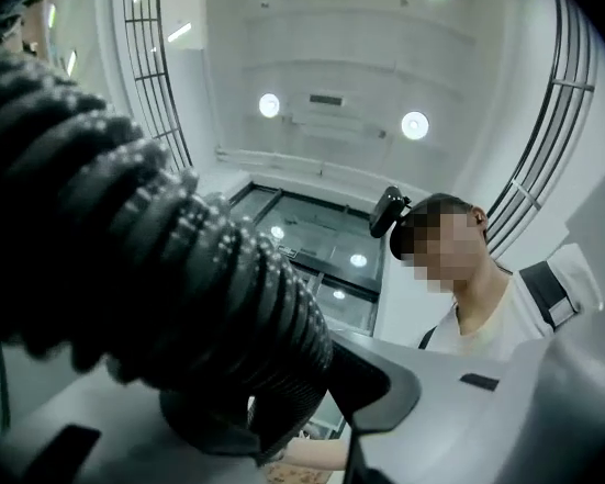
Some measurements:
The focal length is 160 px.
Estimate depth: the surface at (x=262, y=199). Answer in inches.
About 165.9 inches from the camera.
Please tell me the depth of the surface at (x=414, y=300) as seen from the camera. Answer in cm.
Looks like 200.8 centimeters.
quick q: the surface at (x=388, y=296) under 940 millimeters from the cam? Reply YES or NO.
NO
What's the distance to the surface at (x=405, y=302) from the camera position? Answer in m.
Roughly 1.986 meters from the viewpoint.
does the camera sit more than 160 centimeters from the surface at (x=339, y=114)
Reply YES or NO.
YES
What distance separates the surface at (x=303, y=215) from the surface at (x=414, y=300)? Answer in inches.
About 108.4 inches apart.
